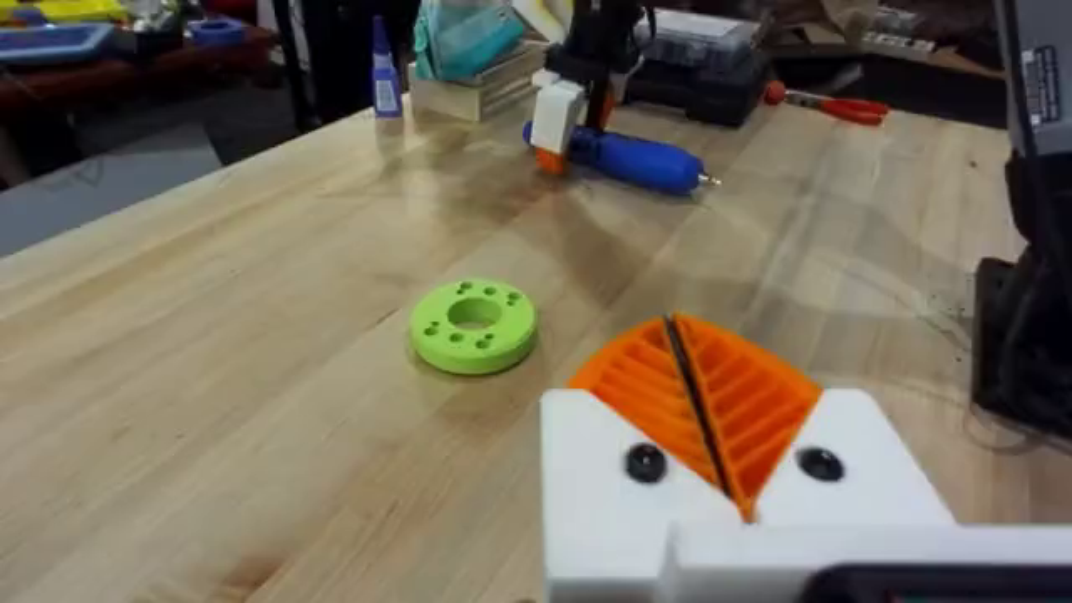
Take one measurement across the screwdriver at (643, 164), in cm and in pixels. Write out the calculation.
Physical span ≈ 4.5 cm
Edges: (639, 184), (650, 140)
Span in pixels = √((650 − 639)² + (184 − 140)²) = 45 px
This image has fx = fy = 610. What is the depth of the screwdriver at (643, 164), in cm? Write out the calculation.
Depth = focal length × physical span / span in pixels = 610 × 4.5 / 45 = 61.0 cm
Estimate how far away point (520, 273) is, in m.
0.506
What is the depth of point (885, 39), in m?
1.578
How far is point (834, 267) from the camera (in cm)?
52.6
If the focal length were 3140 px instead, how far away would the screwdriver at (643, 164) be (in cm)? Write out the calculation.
Depth = focal length × physical span / span in pixels = 3140 × 4.5 / 45 = 314.0 cm
